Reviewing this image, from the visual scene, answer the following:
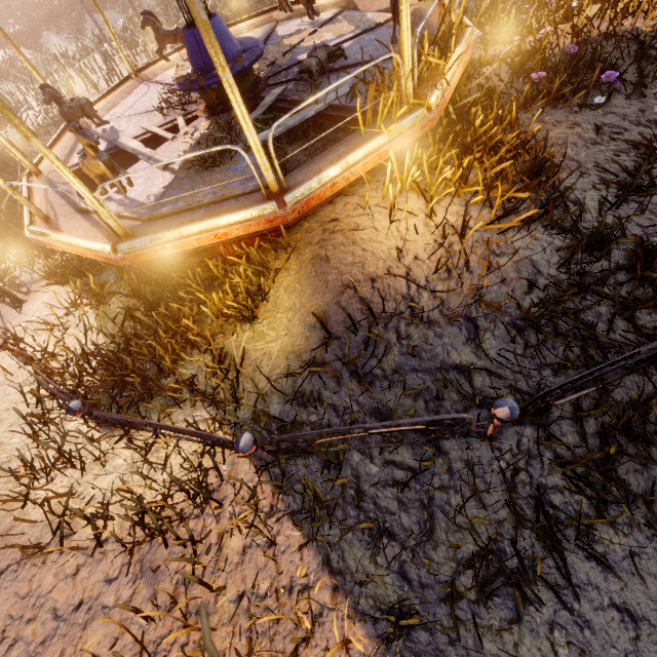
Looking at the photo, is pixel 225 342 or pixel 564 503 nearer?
pixel 564 503

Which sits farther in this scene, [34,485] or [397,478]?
[34,485]

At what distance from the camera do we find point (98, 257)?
158 inches

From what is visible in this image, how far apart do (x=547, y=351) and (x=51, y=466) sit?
16.3ft

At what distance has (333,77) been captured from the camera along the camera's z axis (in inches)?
205

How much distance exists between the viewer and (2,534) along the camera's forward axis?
308 centimetres

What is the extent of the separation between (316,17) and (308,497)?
355 inches

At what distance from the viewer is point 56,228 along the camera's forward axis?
4.57 metres

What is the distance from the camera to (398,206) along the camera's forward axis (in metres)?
3.71

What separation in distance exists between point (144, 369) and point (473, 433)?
3.84 meters

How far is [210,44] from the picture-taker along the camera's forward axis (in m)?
2.53

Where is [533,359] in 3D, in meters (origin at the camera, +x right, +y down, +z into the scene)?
(1.83, 0.28, 2.94)

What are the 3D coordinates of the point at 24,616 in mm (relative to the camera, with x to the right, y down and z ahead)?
(-2474, 2340, 2670)

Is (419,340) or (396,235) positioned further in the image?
(396,235)

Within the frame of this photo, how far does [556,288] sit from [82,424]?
4.96m

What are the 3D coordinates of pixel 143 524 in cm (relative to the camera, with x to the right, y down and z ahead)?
(-165, 174, 292)

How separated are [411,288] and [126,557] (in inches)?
139

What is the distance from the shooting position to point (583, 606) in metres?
2.48

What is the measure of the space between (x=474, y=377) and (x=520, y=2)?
366 inches

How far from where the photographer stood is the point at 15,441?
3738 mm

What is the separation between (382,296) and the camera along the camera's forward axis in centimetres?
305
